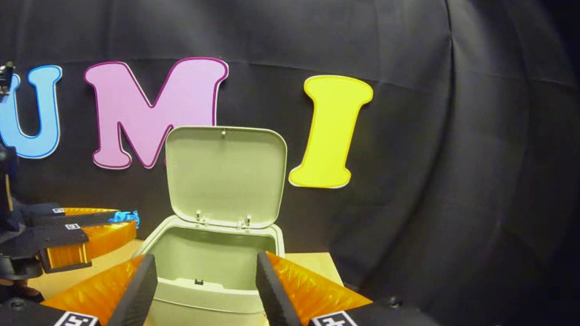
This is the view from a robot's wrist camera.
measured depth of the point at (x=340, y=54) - 52.2cm
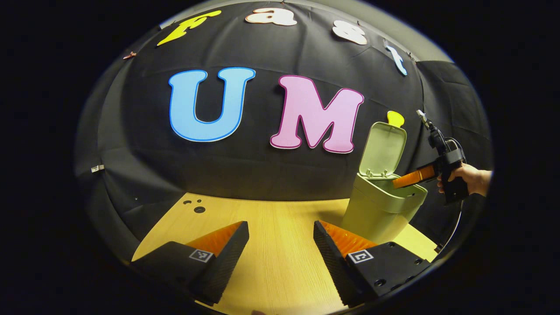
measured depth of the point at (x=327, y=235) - 10.3cm
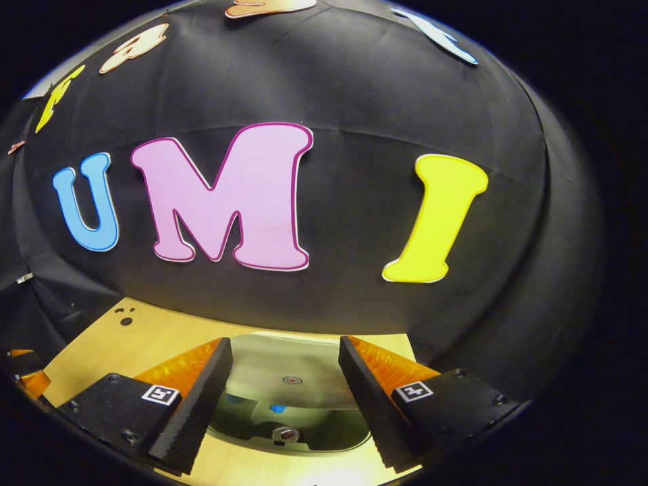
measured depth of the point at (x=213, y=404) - 7.0cm
